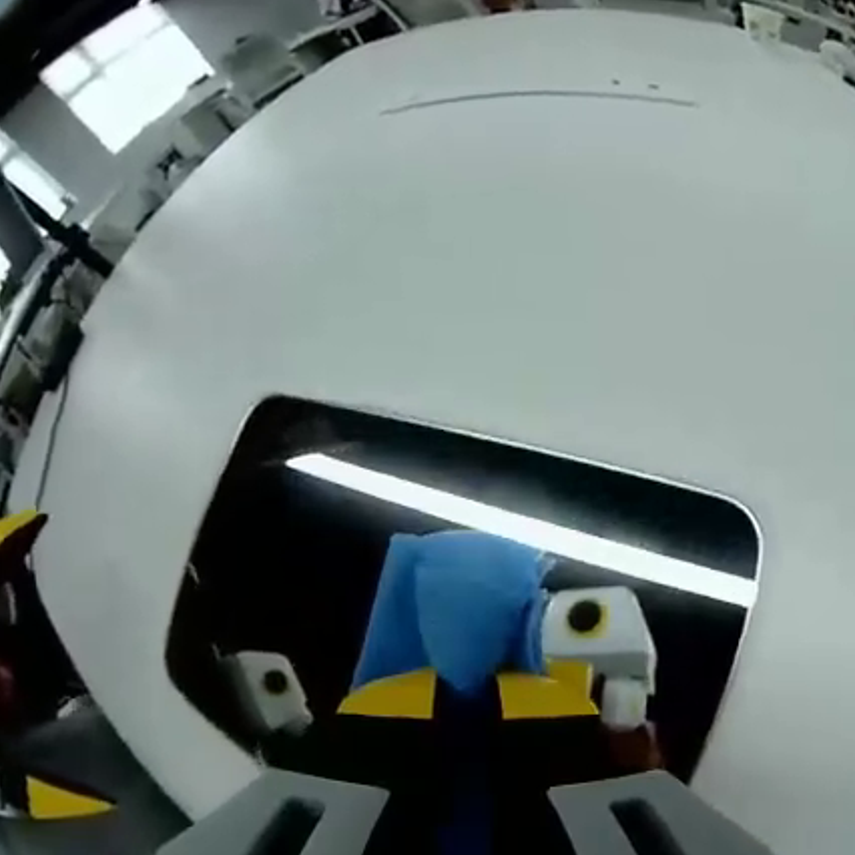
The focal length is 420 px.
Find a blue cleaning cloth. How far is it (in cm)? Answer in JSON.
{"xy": [458, 603], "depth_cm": 10.6}
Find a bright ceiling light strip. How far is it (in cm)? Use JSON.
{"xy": [566, 542], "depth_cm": 13.4}
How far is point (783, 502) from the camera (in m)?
0.117
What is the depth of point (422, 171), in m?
0.240
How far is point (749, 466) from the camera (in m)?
0.125
